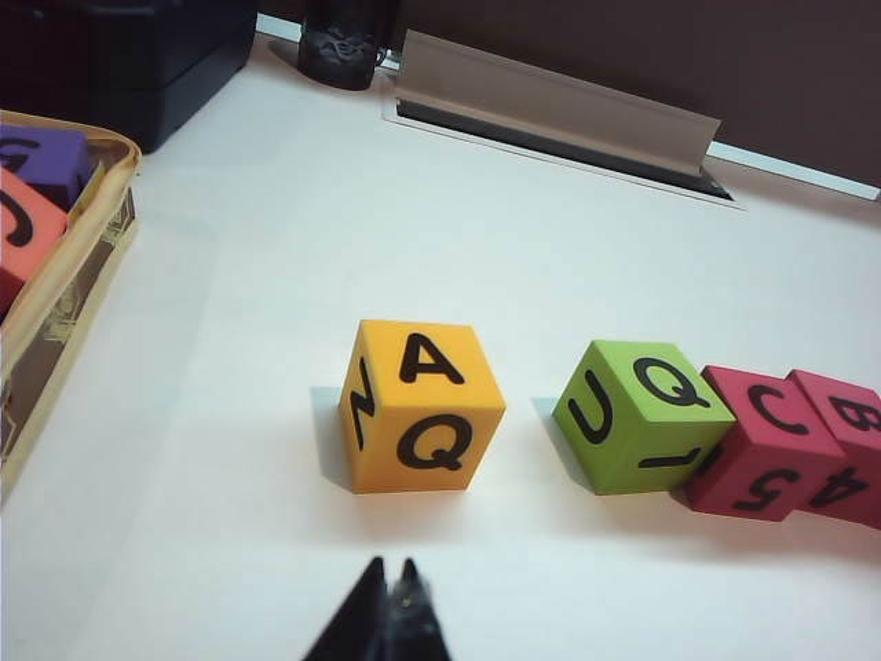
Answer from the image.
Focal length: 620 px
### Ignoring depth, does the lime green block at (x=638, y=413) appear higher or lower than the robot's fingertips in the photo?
higher

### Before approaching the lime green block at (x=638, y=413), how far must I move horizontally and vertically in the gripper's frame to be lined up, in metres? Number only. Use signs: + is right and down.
(0.085, 0.077)

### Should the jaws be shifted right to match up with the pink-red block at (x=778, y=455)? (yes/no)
yes

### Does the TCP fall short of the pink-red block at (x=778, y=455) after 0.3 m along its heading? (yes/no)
no

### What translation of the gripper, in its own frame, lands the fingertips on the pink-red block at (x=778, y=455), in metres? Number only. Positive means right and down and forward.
(0.150, 0.100, 0.150)

